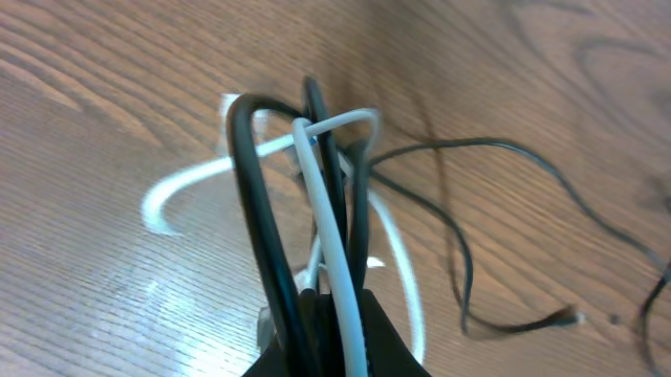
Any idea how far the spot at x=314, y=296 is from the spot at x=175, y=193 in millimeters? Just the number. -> 209
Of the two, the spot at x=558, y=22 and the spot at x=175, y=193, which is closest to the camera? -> spot at x=175, y=193
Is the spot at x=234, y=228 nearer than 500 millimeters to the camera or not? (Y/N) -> Y.
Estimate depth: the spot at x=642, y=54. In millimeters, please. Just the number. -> 338
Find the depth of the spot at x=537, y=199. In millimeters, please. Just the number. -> 316
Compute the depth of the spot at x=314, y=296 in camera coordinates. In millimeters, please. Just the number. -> 87
